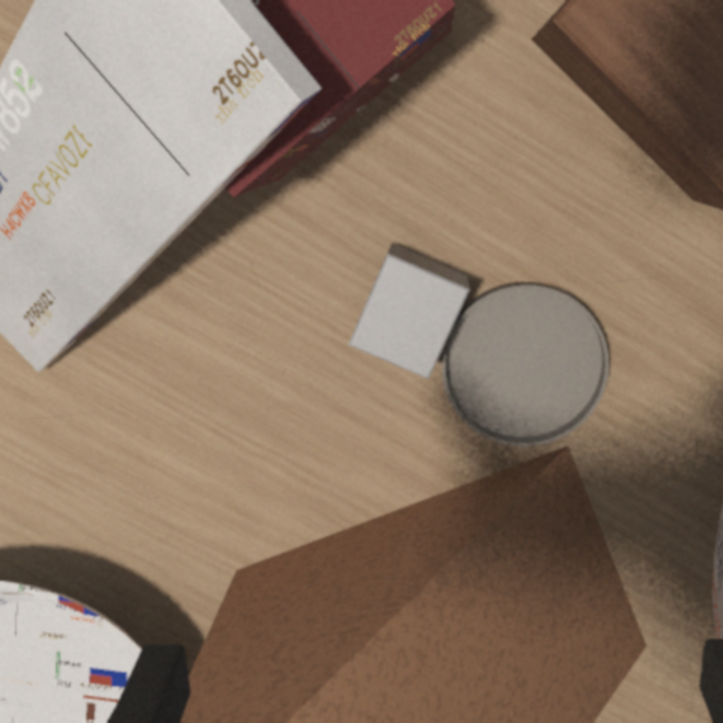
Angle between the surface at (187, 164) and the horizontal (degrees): 35
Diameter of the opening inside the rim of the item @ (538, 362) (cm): 5.6
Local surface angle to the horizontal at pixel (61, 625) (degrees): 0
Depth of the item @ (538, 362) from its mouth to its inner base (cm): 0.7
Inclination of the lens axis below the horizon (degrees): 75
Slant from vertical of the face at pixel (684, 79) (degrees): 90
